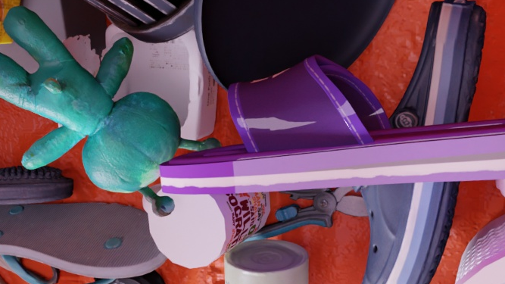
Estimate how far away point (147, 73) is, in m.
0.55
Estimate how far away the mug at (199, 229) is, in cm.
62.0
